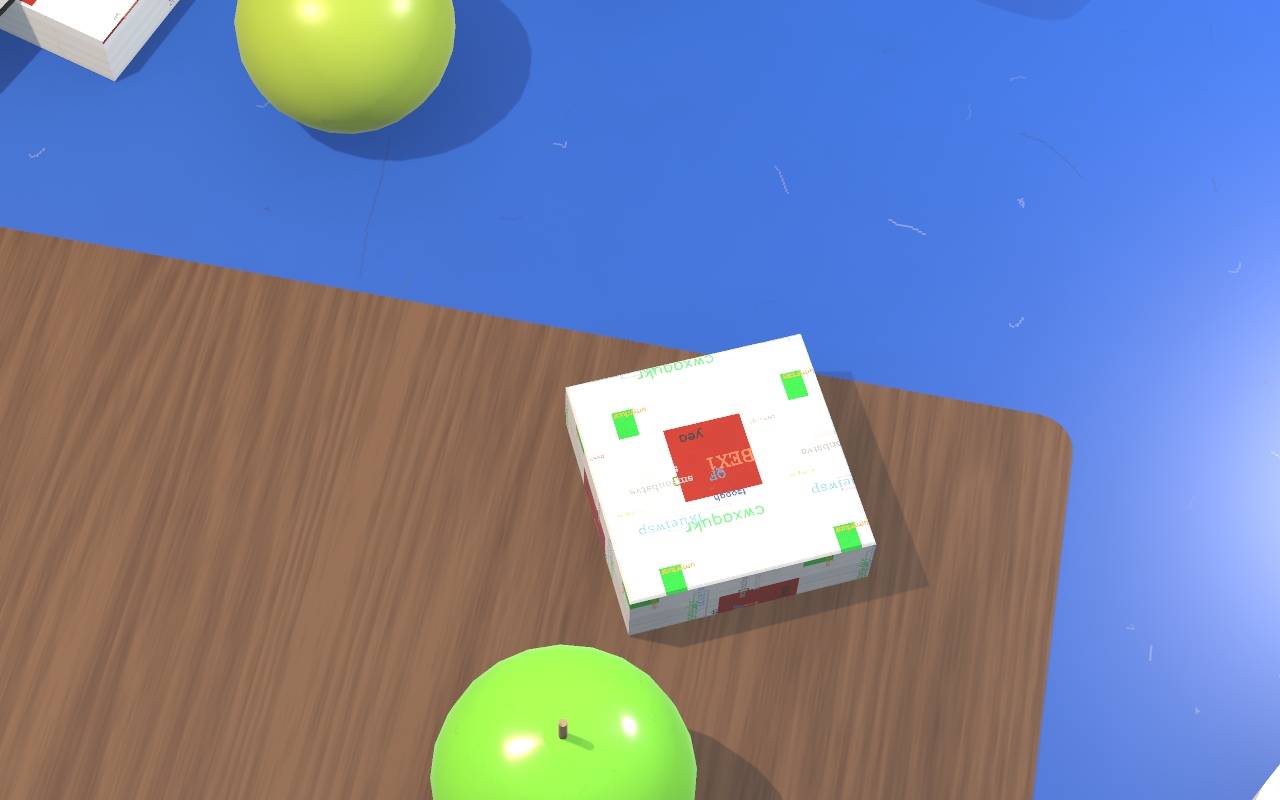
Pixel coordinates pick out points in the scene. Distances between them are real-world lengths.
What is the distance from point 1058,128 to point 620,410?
0.212 metres

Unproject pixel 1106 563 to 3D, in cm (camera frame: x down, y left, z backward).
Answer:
(5.4, -15.4, -74.7)

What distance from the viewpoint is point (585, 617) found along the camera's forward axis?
2.406 ft

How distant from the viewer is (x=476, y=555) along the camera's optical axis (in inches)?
29.26

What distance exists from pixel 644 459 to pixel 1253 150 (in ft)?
0.879

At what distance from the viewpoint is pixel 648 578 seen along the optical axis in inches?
28.01

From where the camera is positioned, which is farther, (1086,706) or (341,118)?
(341,118)

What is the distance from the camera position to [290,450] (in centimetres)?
76.0

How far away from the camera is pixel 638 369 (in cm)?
77.8

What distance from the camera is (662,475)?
2.392 feet

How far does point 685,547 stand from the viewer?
717 mm

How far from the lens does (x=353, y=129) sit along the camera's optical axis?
0.797m

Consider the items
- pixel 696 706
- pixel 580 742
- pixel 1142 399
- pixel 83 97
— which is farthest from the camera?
pixel 83 97

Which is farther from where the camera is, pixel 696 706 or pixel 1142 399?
pixel 1142 399

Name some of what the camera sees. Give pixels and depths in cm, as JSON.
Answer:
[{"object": "box", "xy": [717, 483], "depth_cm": 72.8}]

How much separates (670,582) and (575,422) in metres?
0.065

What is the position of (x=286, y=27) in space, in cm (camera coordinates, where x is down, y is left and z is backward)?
(-12.7, 12.0, -76.9)

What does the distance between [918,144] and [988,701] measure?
21.7 cm
